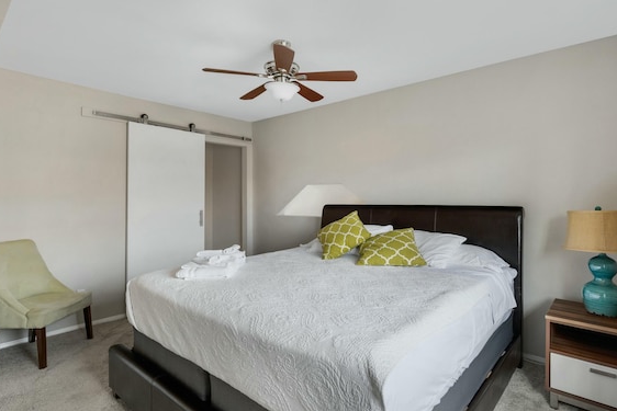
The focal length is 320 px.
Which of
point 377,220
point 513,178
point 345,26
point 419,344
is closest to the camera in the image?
point 419,344

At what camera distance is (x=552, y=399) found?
197 centimetres

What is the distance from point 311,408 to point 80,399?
6.22 ft

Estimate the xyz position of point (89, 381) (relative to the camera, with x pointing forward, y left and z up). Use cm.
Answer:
(237, 157, -127)

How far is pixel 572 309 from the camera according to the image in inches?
84.1

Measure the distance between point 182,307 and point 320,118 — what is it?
3.05 metres

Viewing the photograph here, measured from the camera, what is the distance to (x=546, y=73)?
252 centimetres

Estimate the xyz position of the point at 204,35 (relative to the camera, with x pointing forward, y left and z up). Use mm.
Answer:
(2363, 744, 1226)

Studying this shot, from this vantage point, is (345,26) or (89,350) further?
(89,350)

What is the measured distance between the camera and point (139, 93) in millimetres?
3683

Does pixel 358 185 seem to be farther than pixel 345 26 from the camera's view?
Yes

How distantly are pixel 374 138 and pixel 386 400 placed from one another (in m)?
3.00

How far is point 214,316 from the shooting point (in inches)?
61.5

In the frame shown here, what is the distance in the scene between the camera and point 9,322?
2549 mm

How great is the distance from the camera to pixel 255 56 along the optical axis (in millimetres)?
2660

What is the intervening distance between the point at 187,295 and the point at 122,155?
2.62 meters

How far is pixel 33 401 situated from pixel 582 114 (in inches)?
170

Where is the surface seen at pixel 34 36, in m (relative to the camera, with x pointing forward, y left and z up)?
(2.45, 2.00, 1.24)

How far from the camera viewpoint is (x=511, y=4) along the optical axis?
1.94 m

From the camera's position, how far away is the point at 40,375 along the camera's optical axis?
2.48 m

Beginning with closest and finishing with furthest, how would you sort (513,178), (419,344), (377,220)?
(419,344) → (513,178) → (377,220)

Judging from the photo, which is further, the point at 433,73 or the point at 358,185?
the point at 358,185

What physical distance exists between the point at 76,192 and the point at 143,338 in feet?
6.99
